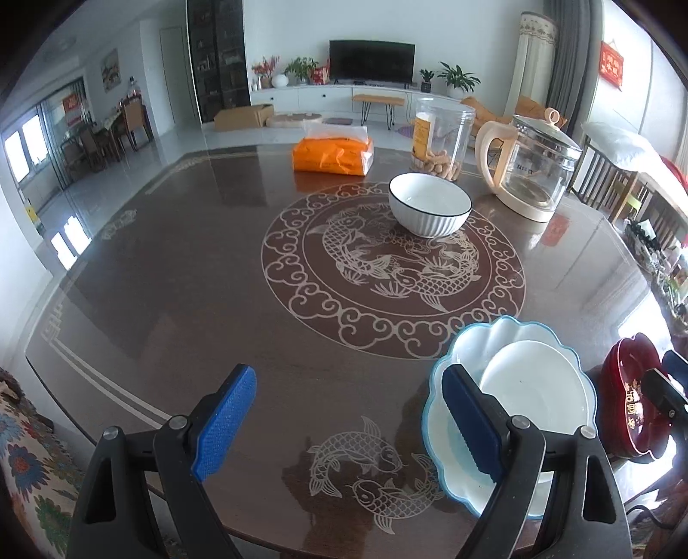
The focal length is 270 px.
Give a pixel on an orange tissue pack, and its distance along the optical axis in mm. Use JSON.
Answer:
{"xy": [331, 155], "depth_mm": 437}

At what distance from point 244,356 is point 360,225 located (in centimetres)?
23.1

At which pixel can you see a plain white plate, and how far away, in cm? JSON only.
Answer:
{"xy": [535, 387], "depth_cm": 17.6}

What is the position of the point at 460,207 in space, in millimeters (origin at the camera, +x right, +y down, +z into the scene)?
(154, -121, 325)

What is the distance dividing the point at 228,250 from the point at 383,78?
280.9 centimetres

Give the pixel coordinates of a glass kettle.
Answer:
(533, 171)

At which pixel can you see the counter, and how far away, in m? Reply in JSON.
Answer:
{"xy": [171, 280], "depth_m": 0.297}

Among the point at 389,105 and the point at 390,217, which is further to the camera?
the point at 389,105

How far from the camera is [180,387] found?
21.1cm

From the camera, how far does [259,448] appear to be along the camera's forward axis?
185mm

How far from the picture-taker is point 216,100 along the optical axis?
228.7 cm

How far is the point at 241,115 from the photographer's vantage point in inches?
84.18

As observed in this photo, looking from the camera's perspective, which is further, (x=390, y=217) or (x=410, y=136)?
(x=410, y=136)

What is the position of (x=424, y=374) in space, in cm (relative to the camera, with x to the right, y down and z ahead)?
(7.0, 7.3, 23.0)

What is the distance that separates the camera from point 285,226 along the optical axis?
1.183 ft

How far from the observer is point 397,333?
25.7 centimetres

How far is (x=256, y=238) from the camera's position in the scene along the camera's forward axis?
1.128ft

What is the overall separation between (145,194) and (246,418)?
595 millimetres

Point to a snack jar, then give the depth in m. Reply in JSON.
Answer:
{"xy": [443, 137], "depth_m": 0.401}

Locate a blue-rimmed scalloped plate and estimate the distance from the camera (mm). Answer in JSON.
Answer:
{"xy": [447, 456], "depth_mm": 142}

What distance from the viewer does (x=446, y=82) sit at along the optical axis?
1890mm

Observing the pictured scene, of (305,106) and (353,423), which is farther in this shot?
(305,106)

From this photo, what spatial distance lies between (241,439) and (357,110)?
2.906m
